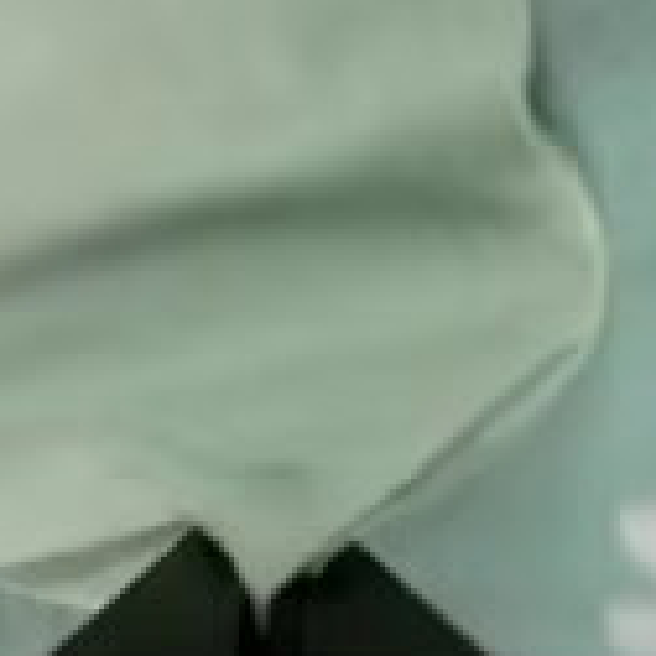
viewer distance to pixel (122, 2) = 20.4 centimeters
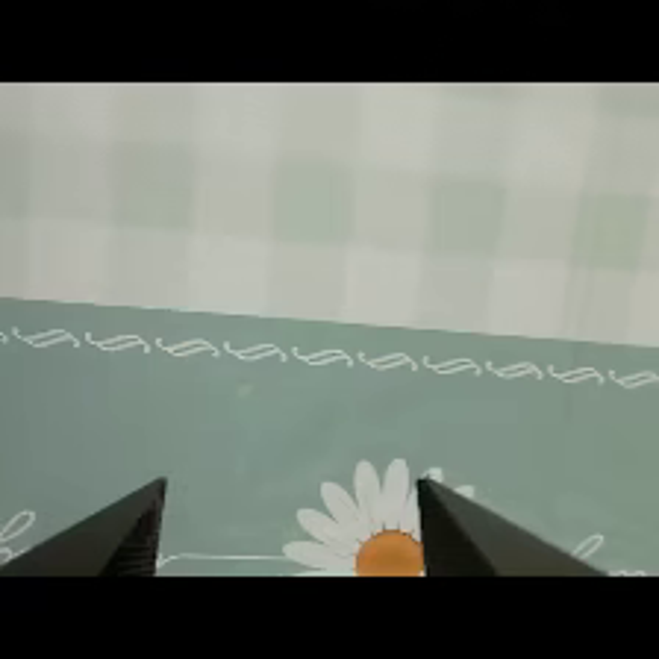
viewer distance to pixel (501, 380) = 37.1 centimeters
